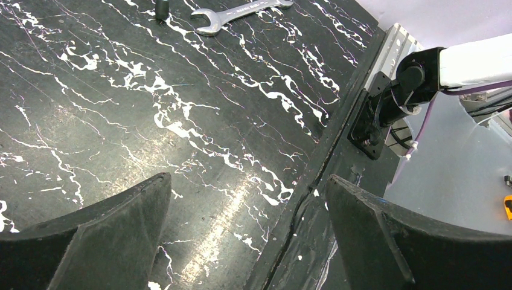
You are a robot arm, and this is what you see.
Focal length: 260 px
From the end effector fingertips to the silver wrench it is 35.7 cm.
